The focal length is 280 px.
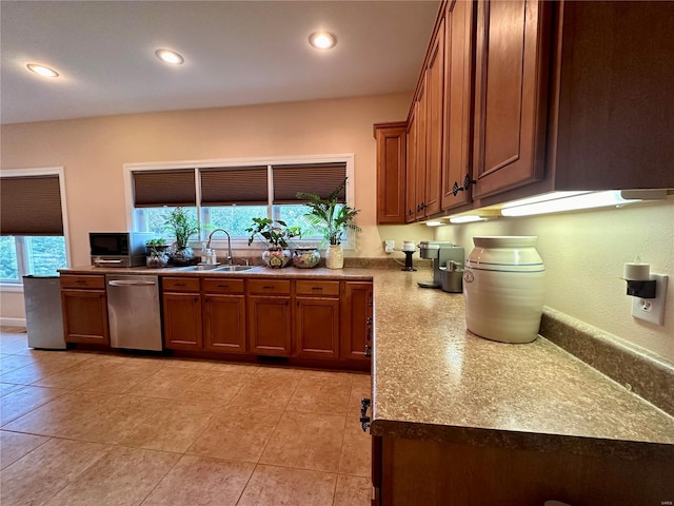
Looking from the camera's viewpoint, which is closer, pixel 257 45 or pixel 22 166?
pixel 257 45

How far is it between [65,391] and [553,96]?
3344mm

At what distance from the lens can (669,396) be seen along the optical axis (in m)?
0.54

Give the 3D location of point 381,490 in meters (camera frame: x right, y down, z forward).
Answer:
(0.09, 0.49, 0.58)

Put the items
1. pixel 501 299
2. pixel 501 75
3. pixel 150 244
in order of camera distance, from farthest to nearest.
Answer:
1. pixel 150 244
2. pixel 501 299
3. pixel 501 75

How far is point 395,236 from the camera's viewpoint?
295cm

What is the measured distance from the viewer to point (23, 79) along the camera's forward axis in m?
2.49

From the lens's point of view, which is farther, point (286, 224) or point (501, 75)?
point (286, 224)

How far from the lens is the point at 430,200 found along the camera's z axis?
157 cm

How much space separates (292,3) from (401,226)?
2002 millimetres

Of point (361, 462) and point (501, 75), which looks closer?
point (501, 75)

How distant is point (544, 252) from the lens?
1041 mm

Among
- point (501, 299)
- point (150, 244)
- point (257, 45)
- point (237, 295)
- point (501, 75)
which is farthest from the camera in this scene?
point (150, 244)

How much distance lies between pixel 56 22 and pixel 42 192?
2547 mm

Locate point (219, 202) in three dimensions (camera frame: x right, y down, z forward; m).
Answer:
(-1.34, -0.57, 3.15)

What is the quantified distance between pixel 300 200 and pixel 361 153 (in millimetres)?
820

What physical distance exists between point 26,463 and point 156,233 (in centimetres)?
237

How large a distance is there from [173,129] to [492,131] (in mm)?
3484

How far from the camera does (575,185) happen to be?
0.50 metres

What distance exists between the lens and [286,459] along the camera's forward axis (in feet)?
5.03

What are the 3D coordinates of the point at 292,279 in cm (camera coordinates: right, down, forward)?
(-40, 24, 249)

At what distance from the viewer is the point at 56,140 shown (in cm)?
336

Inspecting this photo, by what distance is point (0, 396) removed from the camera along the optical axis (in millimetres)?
2137
